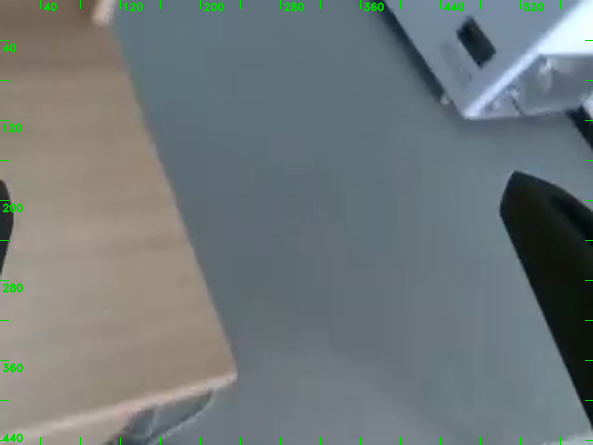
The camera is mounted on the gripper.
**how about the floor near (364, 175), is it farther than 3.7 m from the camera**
no

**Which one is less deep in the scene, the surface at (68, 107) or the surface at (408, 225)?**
the surface at (68, 107)

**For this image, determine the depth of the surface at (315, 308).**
about 1.56 m

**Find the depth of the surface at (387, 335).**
about 1.63 m

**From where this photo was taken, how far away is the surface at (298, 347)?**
about 1.47 m

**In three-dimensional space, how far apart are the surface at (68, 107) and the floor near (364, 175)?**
about 1.48 m

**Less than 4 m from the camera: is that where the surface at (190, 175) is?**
yes

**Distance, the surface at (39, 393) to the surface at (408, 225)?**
about 1.61 m

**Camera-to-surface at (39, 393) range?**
about 0.36 m

